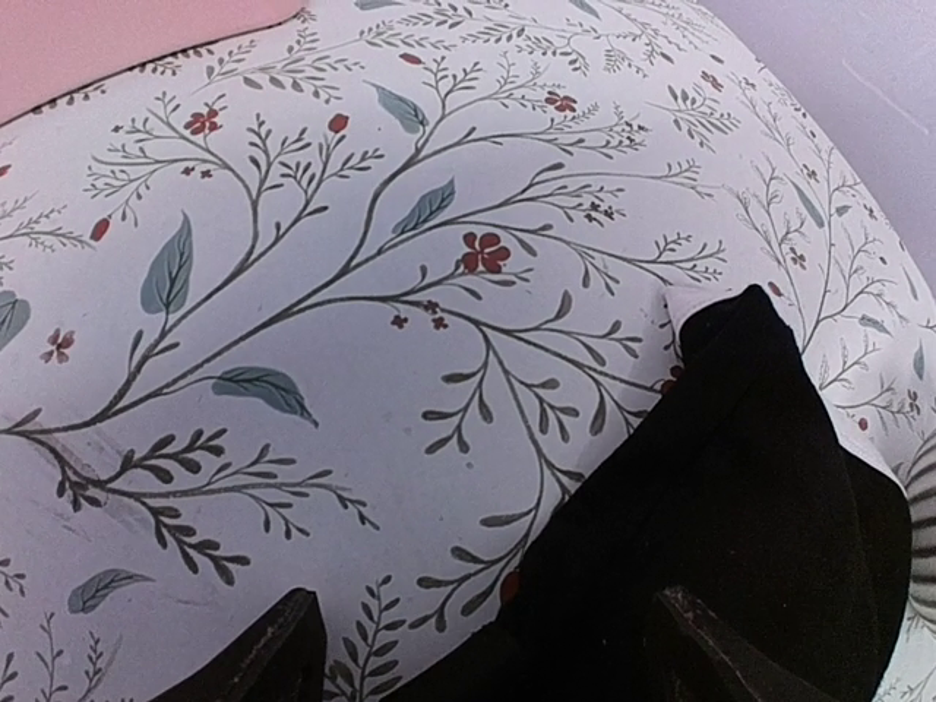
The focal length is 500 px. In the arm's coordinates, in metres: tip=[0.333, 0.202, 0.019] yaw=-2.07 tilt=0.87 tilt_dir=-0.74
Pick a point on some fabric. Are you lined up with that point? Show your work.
Fabric: pixel (132, 28)
Where the gripper would land if it went straight down: (458, 594)
Gap right in the picture ≈ -0.123 m
Gap up in the picture ≈ 0.167 m
Picture right, in the arm's axes = (cos(yaw), sin(yaw)) = (cos(-2.07), sin(-2.07)) = (-0.479, -0.878)
Picture up, in the arm's axes = (-sin(yaw), cos(yaw)) = (0.878, -0.479)
Move = gap right × picture right + gap up × picture up = -0.123 × (-0.479, -0.878) + 0.167 × (0.878, -0.479) = (0.206, 0.028) m
Goal = tip + move = (0.333, 0.202) + (0.206, 0.028) = (0.539, 0.230) m
Distance to move = √(0.206² + 0.028²) = 0.208 m
Lined up (within 0.02 m)? 0.208 ≥ 0.02, so no
